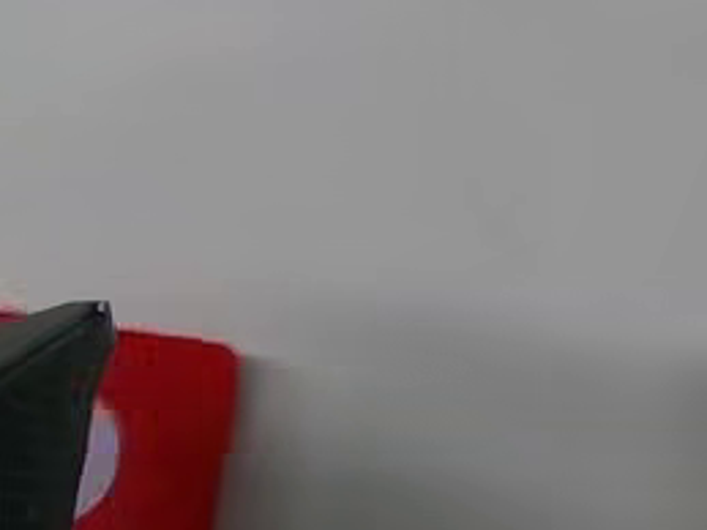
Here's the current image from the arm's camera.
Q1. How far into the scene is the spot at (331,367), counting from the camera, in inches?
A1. 5.2

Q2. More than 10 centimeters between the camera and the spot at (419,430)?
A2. Yes.

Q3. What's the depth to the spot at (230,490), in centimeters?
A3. 12.6

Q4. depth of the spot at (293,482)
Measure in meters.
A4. 0.127

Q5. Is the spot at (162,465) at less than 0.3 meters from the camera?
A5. Yes.

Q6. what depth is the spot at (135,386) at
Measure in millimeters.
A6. 121

